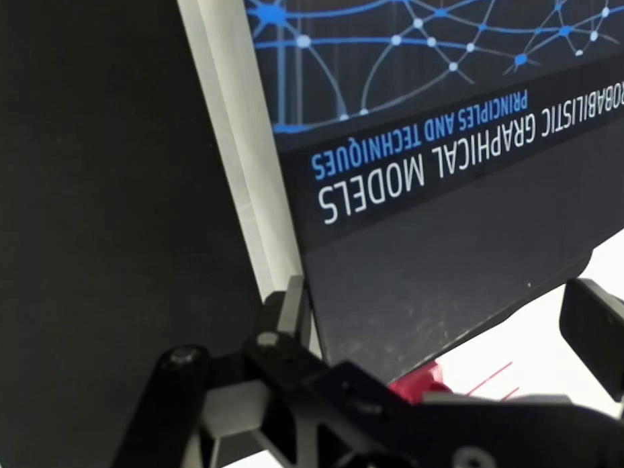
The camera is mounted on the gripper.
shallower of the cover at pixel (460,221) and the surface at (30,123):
surface at (30,123)
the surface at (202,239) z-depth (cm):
17.7
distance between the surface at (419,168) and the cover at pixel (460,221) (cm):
3.1
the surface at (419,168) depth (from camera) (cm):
15.3
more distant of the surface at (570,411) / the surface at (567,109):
surface at (567,109)
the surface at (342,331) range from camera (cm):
15.4
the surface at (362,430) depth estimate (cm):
7.9
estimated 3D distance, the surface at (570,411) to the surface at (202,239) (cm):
13.4
